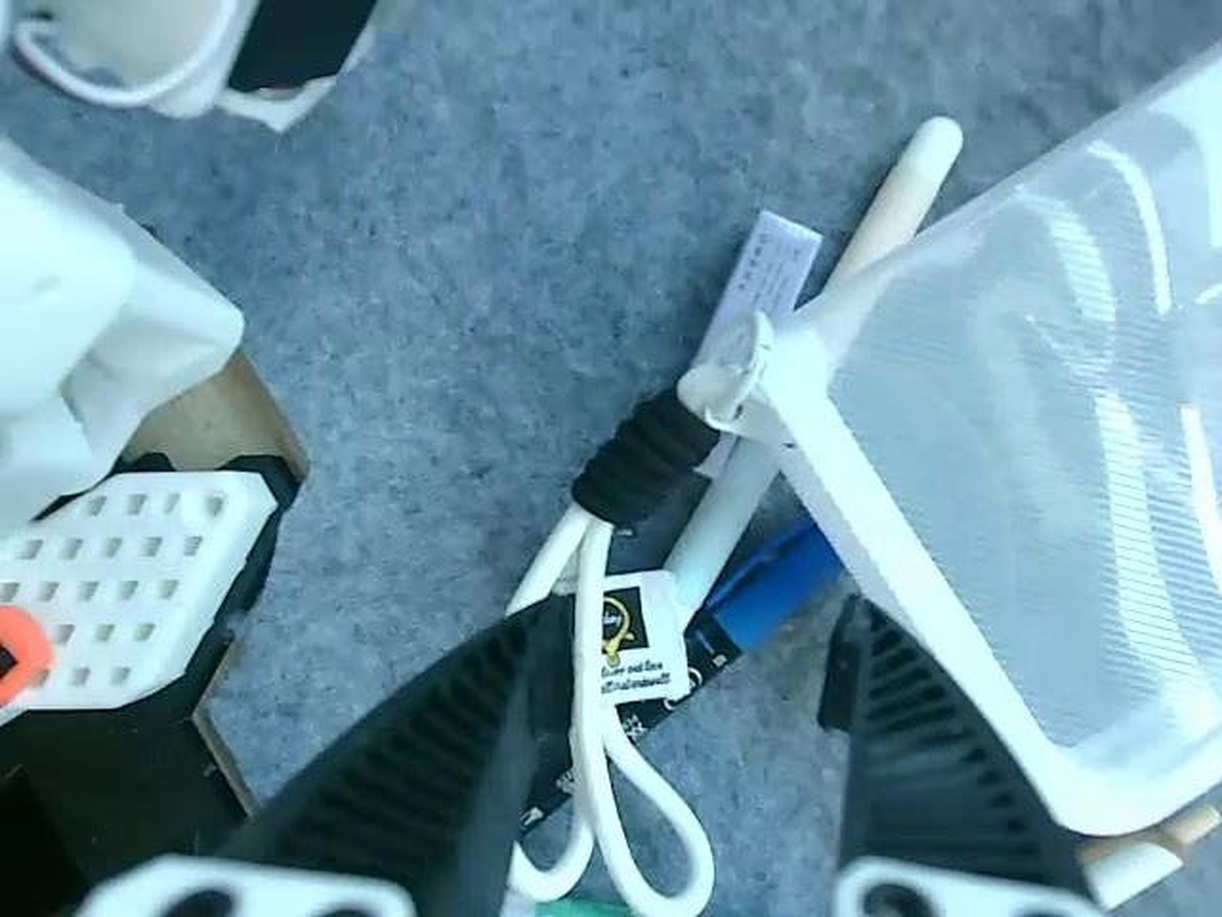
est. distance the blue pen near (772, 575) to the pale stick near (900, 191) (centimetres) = 9.4
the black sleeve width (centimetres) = 1.7
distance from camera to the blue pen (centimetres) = 19.5
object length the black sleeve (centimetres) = 3.0
